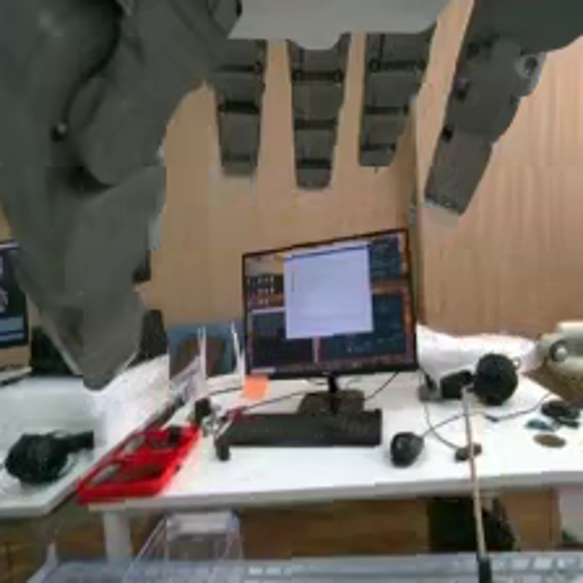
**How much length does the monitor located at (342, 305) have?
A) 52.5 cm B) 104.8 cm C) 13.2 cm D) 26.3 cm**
A)

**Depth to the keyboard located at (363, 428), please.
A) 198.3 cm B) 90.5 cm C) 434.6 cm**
B)

